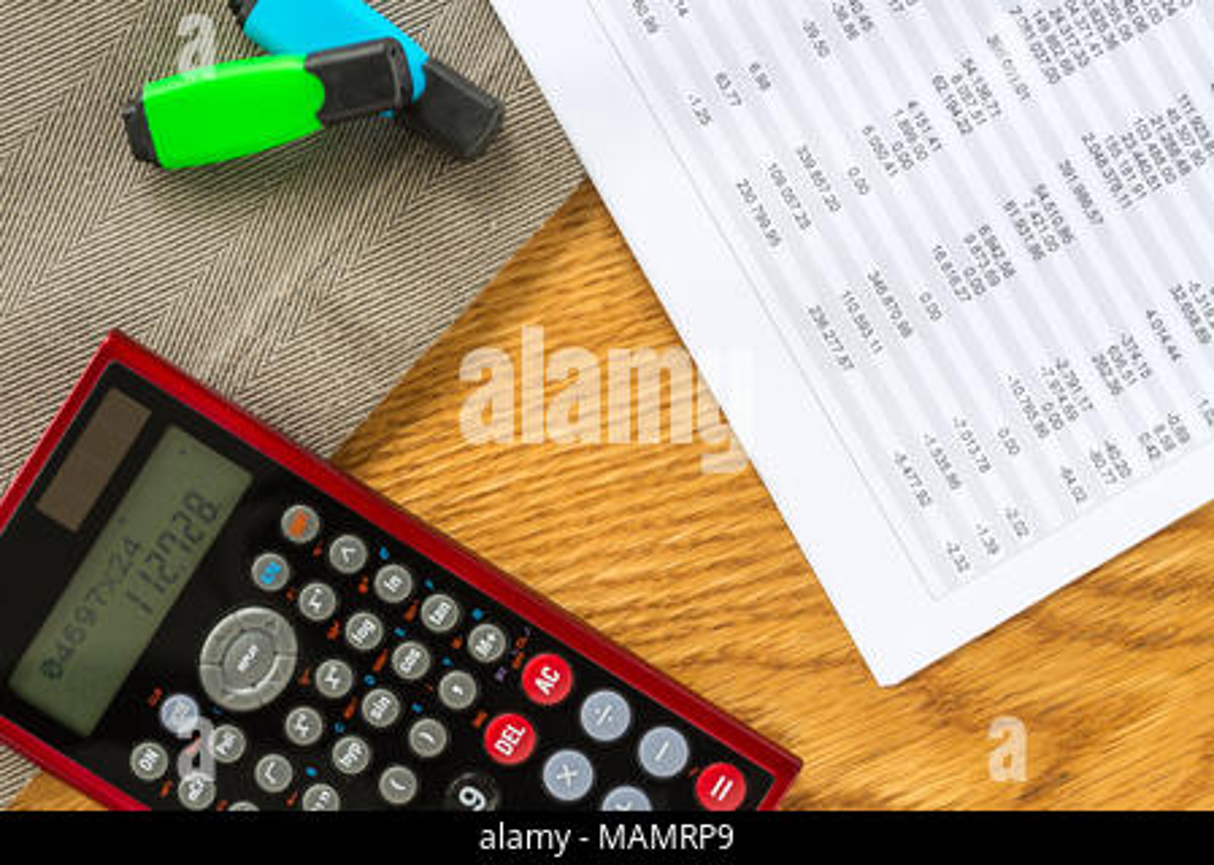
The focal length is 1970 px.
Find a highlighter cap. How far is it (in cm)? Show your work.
Location: (455, 112)
Endpoints: (425, 90), (490, 141)
Apparent size = √((490 - 425)² + (141 - 90)²) = 83 px
Actual size ≈ 1.9 cm
Distance from the camera = focal length · actual size / apparent size = 1970 · 1.9 / 83 = 45.1 cm
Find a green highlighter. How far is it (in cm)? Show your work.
Location: (263, 104)
Endpoints: (128, 133), (406, 68)
Apparent size = √((406 - 128)² + (133 - 68)²) = 285 px
Actual size ≈ 6.3 cm
Distance from the camera = focal length · actual size / apparent size = 1970 · 6.3 / 285 = 43.5 cm
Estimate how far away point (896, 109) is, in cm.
45.5
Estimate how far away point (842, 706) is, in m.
0.467
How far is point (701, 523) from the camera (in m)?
0.464
